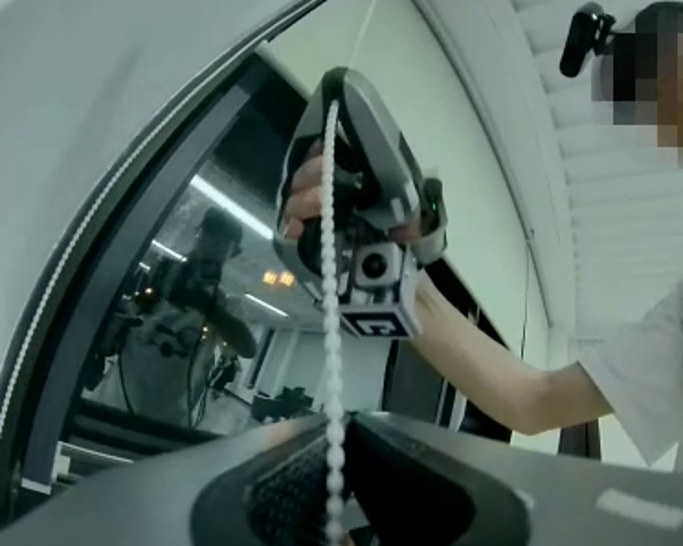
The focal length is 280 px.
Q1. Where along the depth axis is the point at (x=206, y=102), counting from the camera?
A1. 0.298m

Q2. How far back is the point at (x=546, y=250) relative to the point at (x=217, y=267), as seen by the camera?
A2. 1.346m

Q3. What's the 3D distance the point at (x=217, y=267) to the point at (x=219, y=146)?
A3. 0.161m

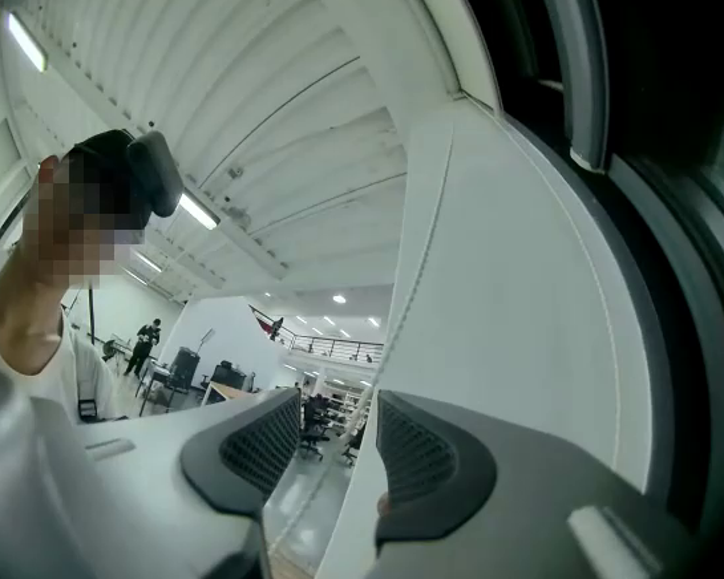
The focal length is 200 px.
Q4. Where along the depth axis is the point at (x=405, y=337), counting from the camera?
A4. 0.189m

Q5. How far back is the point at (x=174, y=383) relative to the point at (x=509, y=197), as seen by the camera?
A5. 2.311m

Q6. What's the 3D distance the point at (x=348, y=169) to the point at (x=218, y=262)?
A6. 2.606m

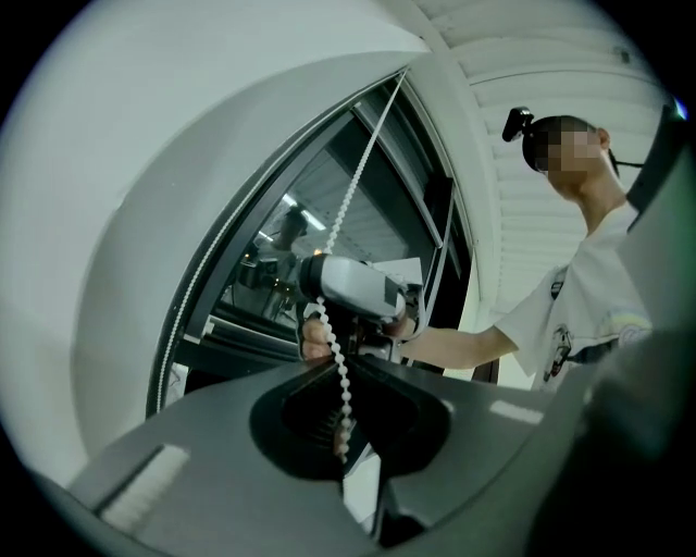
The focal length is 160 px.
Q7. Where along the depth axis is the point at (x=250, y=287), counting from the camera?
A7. 0.303m

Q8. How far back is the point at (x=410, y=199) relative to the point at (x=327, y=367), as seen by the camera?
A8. 0.548m

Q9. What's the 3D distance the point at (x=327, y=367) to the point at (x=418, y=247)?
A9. 0.777m

